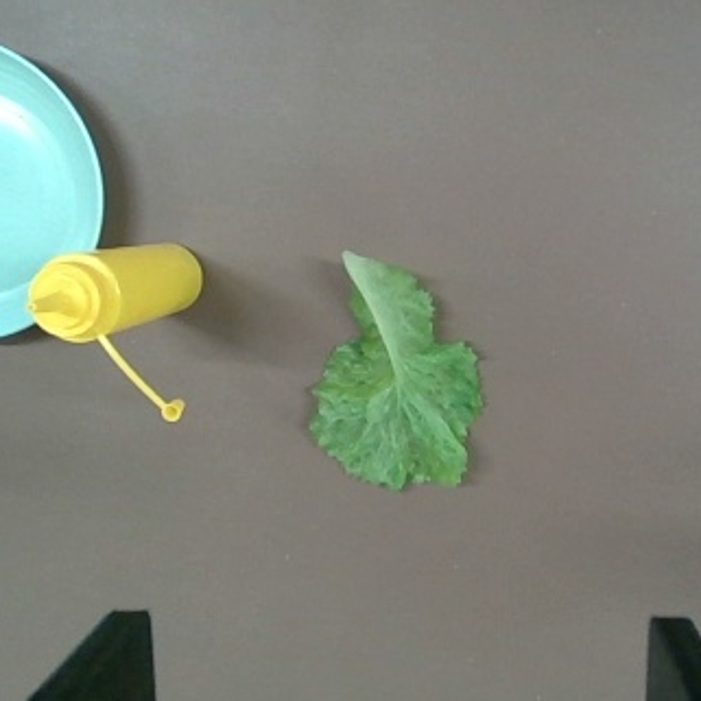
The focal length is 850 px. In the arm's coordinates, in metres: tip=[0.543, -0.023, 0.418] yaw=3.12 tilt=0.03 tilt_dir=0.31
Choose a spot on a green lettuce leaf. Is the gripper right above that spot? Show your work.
Green lettuce leaf: at (398, 391)
Where the gripper would land: (459, 339)
Gap right in the picture ≈ -0.040 m
Gap up in the picture ≈ -0.032 m
Picture right, in the arm's axes = (cos(yaw), sin(yaw)) = (cos(3.12), sin(3.12)) = (-1.000, 0.022)
Picture up, in the arm's axes = (-sin(yaw), cos(yaw)) = (-0.022, -1.000)
Move = gap right × picture right + gap up × picture up = -0.040 × (-1.000, 0.022) + (-0.032) × (-0.022, -1.000) = (0.041, 0.031) m
New position = tip + move = (0.543, -0.023) + (0.041, 0.031) = (0.584, 0.008) m
Length of the move = √(0.041² + 0.031²) = 0.051 m
Lined up (within 0.02 m)? 0.051 ≥ 0.02, so no
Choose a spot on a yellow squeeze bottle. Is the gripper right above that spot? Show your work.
Yellow squeeze bottle: at (88, 298)
Where the gripper would land: (459, 339)
Gap right in the picture ≈ -0.186 m
Gap up in the picture ≈ 0.045 m
Picture right, in the arm's axes = (cos(yaw), sin(yaw)) = (cos(3.12), sin(3.12)) = (-1.000, 0.022)
Picture up, in the arm's axes = (-sin(yaw), cos(yaw)) = (-0.022, -1.000)
Move = gap right × picture right + gap up × picture up = -0.186 × (-1.000, 0.022) + 0.045 × (-0.022, -1.000) = (0.185, -0.049) m
New position = tip + move = (0.543, -0.023) + (0.185, -0.049) = (0.728, -0.072) m
Length of the move = √(0.185² + (-0.049)²) = 0.191 m
Lined up (within 0.02 m)? 0.191 ≥ 0.02, so no
